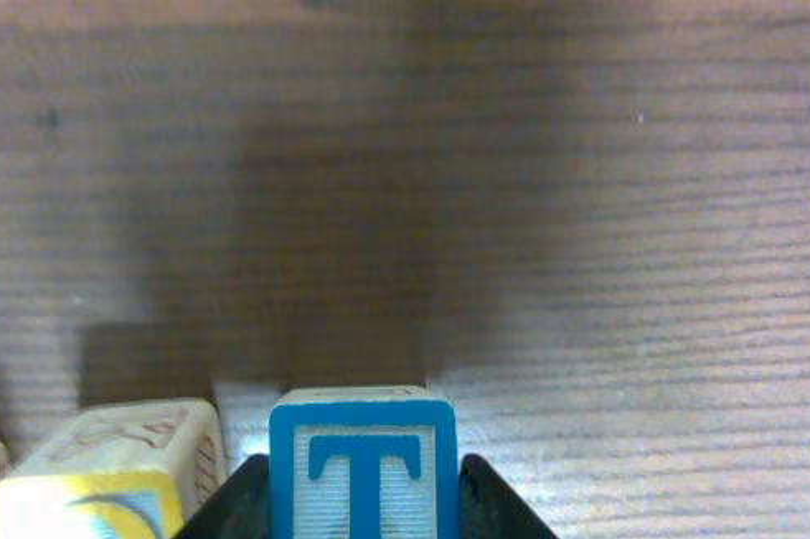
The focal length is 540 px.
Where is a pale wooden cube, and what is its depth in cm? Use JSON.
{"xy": [94, 501], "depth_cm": 8.5}
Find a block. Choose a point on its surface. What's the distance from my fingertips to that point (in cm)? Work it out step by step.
Where the fingertips would meet: pixel (351, 486), depth ≈ 9.5 cm
Block: pixel (362, 439), depth ≈ 8.2 cm
Ahead = object depth − fingertip depth = 8.2 − 9.5 = -1.3 cm
Right of the fingertips ≈ 0.2 cm
Down from the fingertips ≈ -1.2 cm
Total distance = √(ahead² + right² + down²) = √((-1.3)² + 0.2² + (-1.2)²) = 1.8 cm
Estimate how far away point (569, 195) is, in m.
0.106
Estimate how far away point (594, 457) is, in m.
0.118
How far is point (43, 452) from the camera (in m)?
0.095
